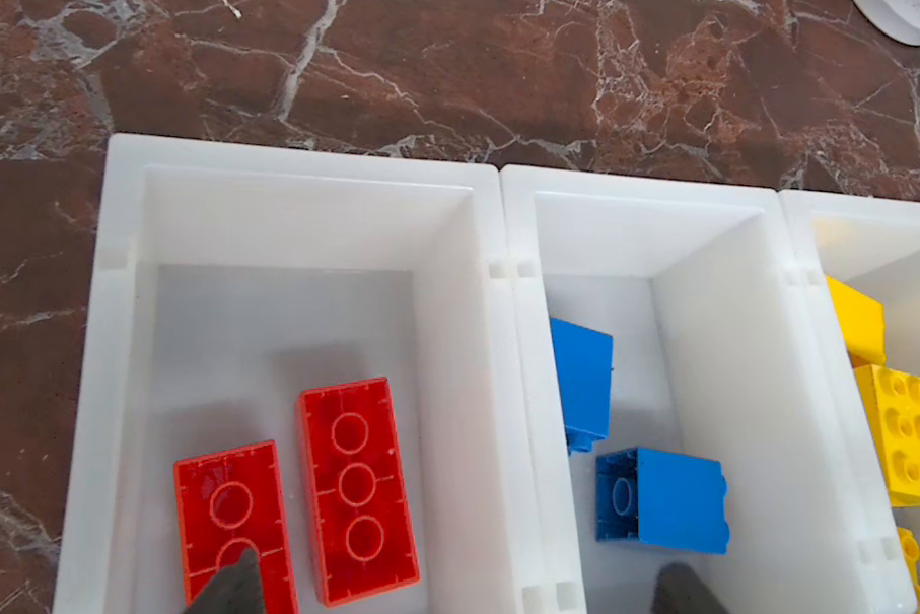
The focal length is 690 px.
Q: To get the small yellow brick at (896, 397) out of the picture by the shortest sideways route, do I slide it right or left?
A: right
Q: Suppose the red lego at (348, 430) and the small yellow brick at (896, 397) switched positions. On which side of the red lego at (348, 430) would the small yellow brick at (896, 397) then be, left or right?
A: left
